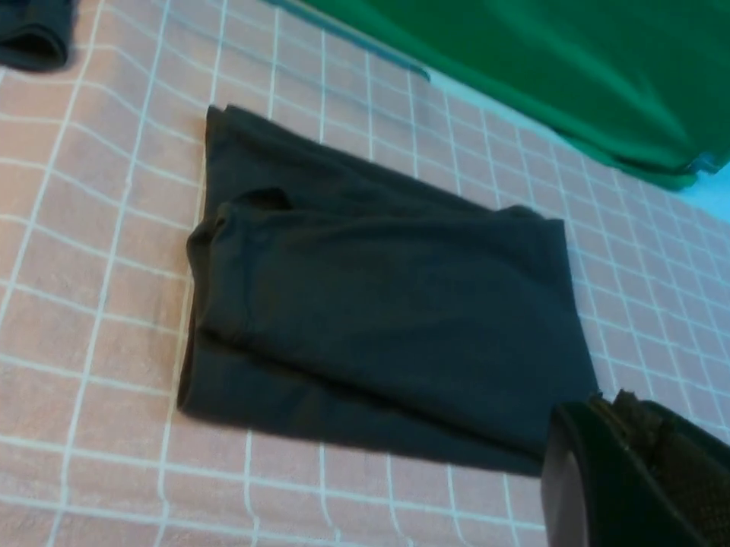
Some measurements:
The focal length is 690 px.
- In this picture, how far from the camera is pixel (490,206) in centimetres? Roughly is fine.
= 66
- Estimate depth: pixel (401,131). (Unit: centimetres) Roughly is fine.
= 64
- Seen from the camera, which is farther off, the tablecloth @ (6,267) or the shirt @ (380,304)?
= shirt
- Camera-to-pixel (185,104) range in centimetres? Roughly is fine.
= 52
